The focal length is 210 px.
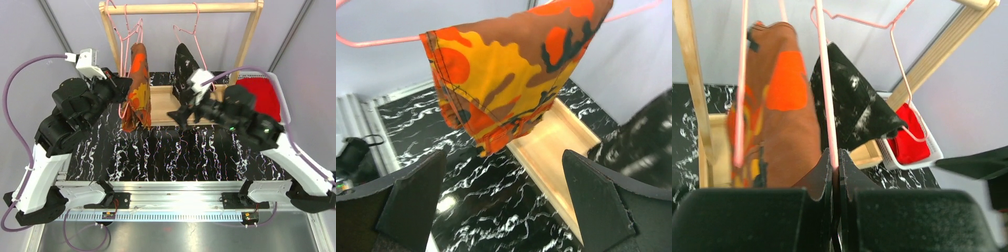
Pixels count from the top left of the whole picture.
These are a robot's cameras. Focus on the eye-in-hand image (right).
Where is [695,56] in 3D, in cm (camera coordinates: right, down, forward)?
(-20.6, -10.1, 28.6)

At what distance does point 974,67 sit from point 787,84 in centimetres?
79.1

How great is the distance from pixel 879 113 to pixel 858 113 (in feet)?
0.155

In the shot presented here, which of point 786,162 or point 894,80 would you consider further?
point 894,80

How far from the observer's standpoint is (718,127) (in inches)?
24.38

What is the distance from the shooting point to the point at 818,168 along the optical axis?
0.103 m

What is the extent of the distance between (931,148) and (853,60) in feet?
1.601

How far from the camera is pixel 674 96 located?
24.74 inches

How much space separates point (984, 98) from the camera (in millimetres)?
736

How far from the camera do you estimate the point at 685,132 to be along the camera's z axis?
58.3 cm

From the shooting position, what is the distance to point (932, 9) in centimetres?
74.3

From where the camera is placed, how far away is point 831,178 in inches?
3.72

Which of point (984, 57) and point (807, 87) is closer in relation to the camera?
point (807, 87)

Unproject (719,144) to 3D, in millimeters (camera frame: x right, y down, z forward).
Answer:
(-358, 49, 598)

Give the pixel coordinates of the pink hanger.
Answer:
(828, 104)

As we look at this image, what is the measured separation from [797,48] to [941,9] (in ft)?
2.417

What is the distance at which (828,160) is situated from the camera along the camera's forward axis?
0.116m

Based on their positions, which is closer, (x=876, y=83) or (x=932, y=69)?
(x=932, y=69)
